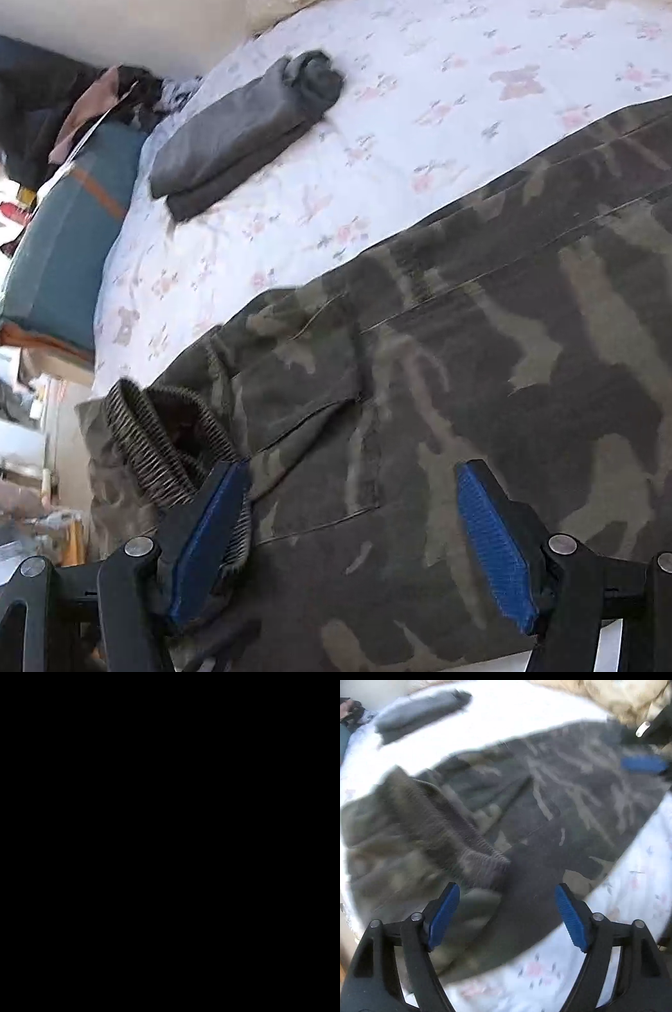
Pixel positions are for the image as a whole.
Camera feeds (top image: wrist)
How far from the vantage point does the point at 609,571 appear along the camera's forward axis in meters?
0.059

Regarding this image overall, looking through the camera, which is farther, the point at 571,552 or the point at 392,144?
the point at 392,144

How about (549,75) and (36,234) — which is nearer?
(549,75)

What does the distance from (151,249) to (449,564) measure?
61.2 centimetres

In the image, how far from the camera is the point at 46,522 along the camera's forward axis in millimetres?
1095

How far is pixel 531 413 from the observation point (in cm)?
18.9

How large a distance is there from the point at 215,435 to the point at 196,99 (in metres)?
1.114

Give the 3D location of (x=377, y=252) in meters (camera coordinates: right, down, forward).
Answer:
(0.032, -0.065, 0.304)

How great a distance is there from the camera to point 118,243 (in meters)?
0.710

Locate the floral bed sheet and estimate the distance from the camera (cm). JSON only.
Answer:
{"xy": [429, 54], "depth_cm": 37.7}

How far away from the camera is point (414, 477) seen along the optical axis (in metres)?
0.217

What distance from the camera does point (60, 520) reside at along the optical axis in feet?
3.816

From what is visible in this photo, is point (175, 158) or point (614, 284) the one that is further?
point (175, 158)

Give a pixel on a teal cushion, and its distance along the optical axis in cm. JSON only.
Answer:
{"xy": [69, 241], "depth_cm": 63.8}

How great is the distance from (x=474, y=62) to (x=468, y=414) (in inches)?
14.28

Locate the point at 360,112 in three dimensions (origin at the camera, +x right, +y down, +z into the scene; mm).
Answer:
(26, -259, 402)

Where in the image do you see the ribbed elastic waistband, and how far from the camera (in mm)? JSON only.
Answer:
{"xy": [158, 446], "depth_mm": 278}

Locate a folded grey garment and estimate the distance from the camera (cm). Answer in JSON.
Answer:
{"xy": [242, 132], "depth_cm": 46.3}

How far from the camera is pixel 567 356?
7.39 inches

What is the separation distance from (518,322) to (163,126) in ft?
4.162

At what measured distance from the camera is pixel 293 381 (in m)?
0.304
